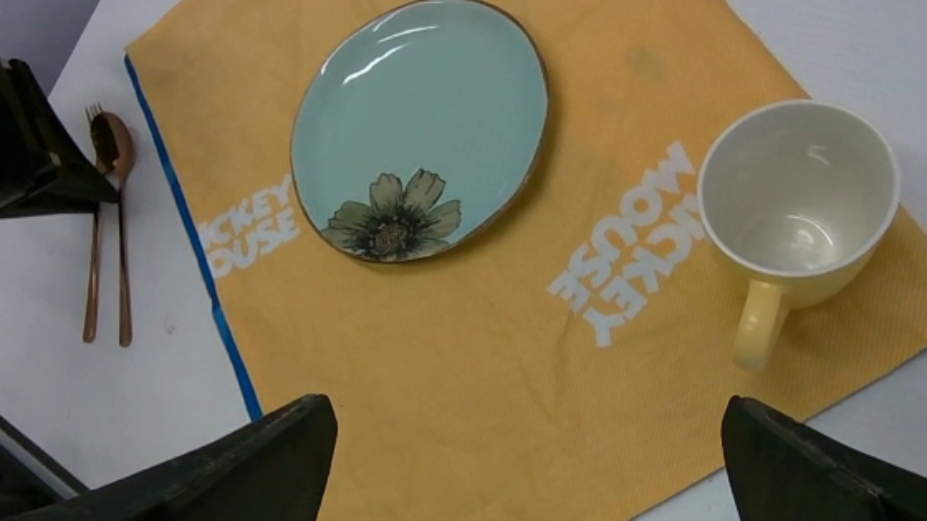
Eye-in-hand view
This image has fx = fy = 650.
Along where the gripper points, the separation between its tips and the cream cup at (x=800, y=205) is 7.7 in.
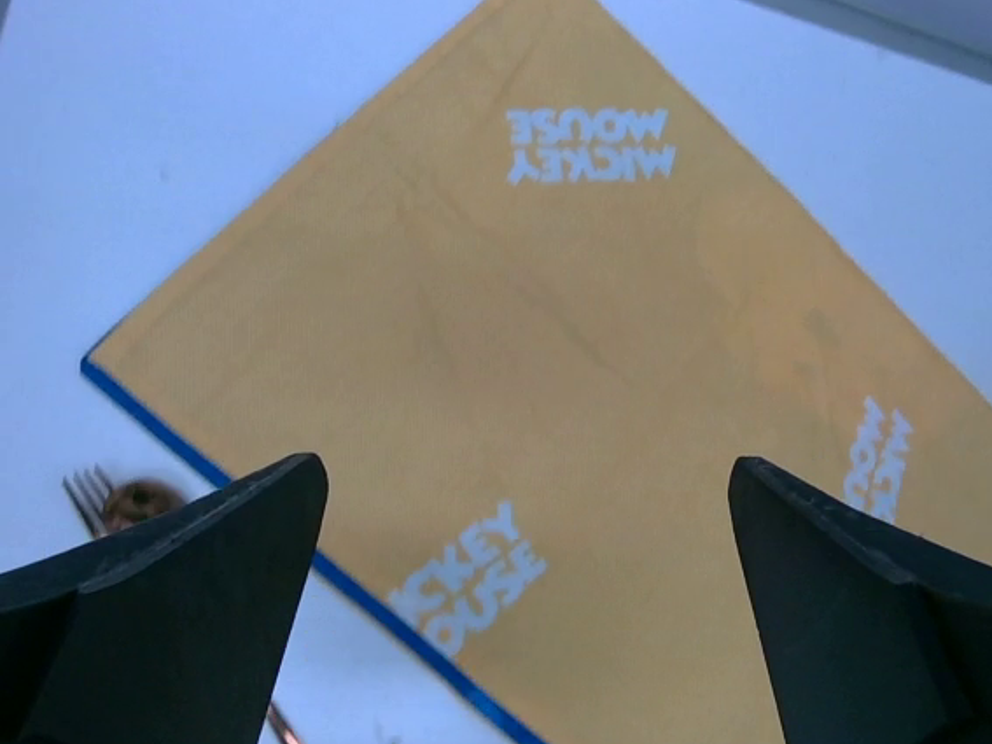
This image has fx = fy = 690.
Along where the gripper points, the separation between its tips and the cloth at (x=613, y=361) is 8.8 in.
